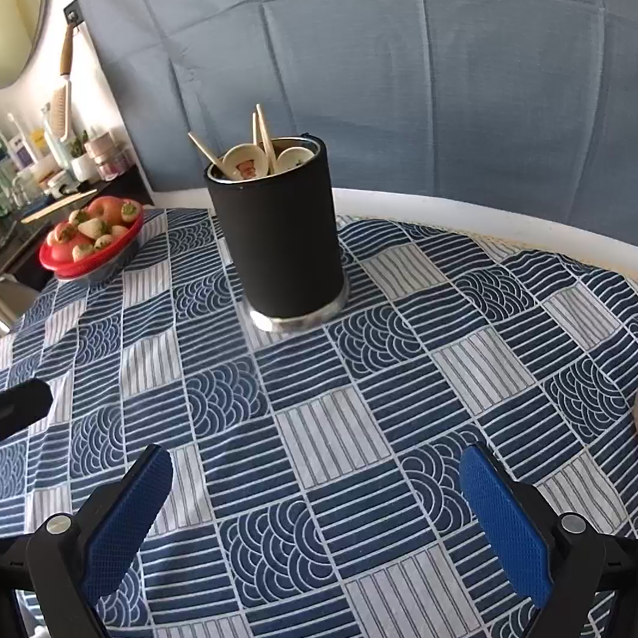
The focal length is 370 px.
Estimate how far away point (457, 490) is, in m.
0.242
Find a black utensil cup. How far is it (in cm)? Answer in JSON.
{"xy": [277, 221], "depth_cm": 28.1}
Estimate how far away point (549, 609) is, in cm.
4.4
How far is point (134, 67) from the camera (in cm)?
45.5
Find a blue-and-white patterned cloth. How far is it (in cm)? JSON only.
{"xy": [317, 571], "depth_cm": 22.2}
